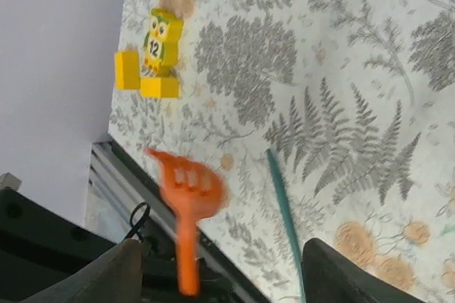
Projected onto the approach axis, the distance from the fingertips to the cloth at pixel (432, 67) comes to 0.173 meters.
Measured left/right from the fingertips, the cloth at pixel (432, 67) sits 0.141 meters to the right.
